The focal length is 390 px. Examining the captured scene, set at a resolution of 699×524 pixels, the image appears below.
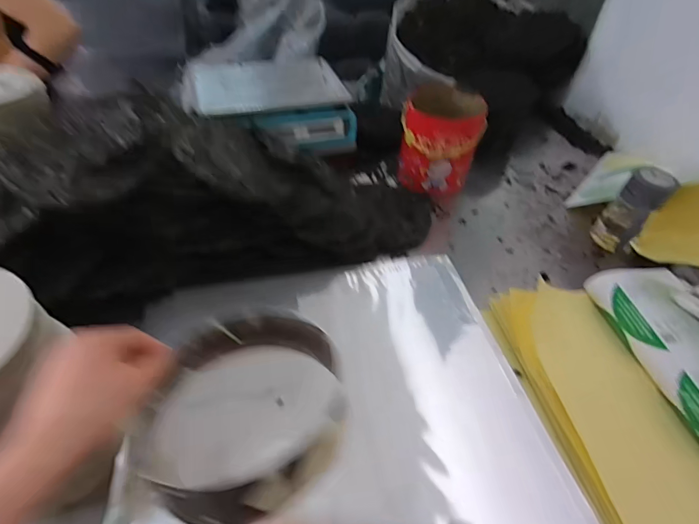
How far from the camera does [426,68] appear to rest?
1.209m

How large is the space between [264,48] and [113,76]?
89.2 centimetres

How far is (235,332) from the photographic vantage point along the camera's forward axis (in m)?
0.407

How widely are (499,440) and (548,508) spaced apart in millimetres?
92

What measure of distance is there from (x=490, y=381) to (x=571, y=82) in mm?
1145

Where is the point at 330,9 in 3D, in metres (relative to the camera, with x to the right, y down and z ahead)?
(-0.087, -1.189, 1.811)

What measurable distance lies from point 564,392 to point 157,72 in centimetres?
233.8

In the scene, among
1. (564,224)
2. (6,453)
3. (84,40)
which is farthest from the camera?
(84,40)

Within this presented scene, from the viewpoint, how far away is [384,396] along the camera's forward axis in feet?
2.028

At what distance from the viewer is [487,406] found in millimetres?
569

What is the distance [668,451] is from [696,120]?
0.811 m

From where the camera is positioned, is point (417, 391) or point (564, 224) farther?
point (564, 224)

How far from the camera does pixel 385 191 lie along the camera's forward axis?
896 mm

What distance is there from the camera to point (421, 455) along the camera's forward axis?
0.576 m

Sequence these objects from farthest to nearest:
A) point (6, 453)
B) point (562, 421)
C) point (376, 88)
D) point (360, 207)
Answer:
point (376, 88), point (360, 207), point (562, 421), point (6, 453)

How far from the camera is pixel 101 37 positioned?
6.207 feet

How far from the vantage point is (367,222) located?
0.732 m

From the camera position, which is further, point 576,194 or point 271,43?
point 271,43

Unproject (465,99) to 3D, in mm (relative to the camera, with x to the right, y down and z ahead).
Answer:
(256, -358, 848)

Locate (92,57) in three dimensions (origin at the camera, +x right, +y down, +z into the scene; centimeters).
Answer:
(-128.2, -101.7, 191.9)

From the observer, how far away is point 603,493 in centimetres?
47.1

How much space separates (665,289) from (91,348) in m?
0.845
